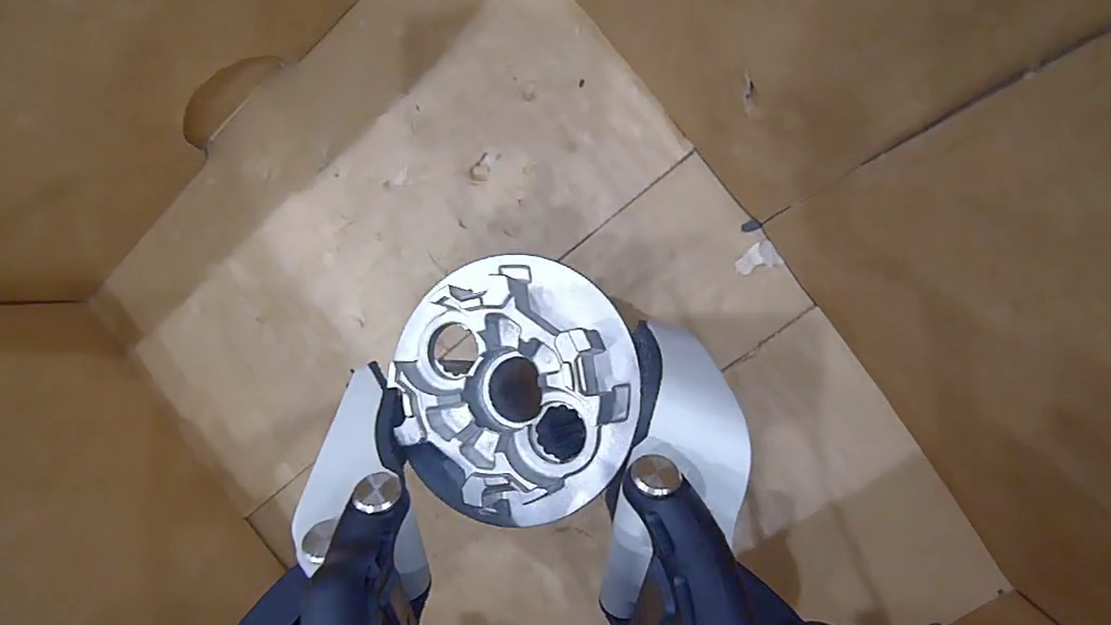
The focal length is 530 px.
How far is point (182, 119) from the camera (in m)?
0.172
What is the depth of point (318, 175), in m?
0.185
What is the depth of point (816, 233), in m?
0.132
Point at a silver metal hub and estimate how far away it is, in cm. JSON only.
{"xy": [514, 370], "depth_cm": 11.2}
